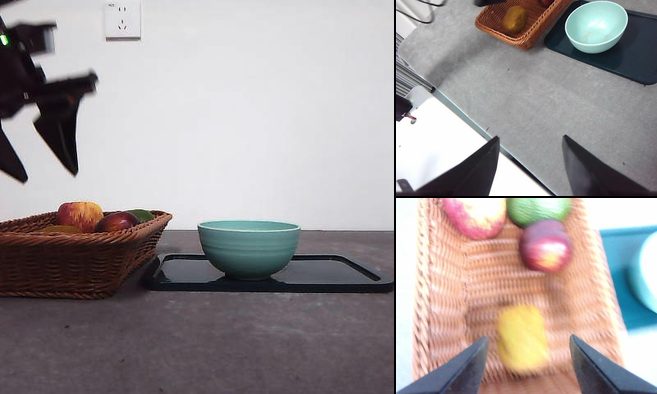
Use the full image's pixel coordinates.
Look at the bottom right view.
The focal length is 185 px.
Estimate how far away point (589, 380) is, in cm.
9.1
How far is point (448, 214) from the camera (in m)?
0.207
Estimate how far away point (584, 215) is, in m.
0.221
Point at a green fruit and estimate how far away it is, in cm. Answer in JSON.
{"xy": [536, 208], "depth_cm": 22.2}
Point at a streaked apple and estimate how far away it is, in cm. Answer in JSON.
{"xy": [475, 216], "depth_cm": 20.4}
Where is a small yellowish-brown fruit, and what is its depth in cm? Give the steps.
Location: (521, 339)
Opposite edges: (518, 305), (525, 372)
Span in the image = sqrt((525 - 518)^2 + (372 - 305)^2) = 67 px
Real span ≈ 6.7 cm
Distance = focal length * real span / span in the image = 185 * 6.7 / 67 = 18.5 cm
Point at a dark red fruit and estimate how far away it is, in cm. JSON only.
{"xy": [545, 245], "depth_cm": 20.3}
